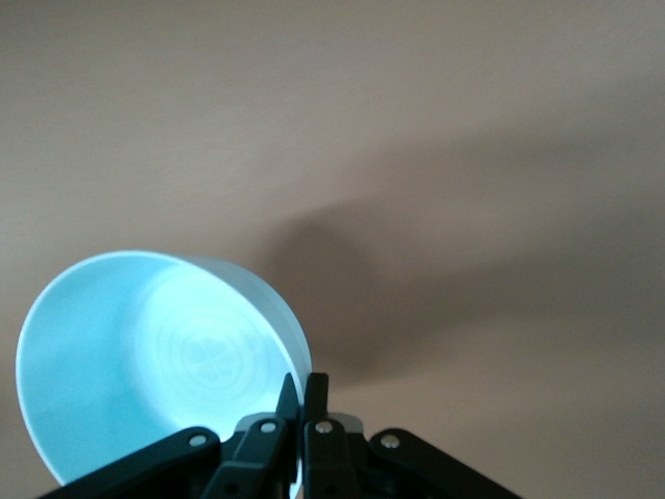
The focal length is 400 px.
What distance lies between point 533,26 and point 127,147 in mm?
245

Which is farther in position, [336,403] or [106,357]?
[336,403]

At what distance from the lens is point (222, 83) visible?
236 millimetres

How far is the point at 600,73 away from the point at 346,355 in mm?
217

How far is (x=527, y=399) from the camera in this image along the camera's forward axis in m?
0.259

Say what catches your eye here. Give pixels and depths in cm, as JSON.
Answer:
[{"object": "blue bowl", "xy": [157, 364], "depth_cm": 18.7}]

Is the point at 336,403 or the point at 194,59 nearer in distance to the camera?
the point at 194,59

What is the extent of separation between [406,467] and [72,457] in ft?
0.450

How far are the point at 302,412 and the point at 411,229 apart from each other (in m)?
0.140

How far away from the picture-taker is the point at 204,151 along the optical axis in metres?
0.248

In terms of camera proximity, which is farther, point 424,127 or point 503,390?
point 503,390

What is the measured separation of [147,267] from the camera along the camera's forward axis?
0.168 metres

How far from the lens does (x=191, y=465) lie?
10.2 centimetres

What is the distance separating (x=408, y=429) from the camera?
27.8 cm

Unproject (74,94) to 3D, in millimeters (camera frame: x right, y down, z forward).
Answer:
(-164, -99, 250)

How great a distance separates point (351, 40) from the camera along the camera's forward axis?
220 mm

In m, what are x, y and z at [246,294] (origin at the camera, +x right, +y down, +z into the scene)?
(-0.030, 0.015, 0.138)

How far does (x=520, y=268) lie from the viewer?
0.236 meters
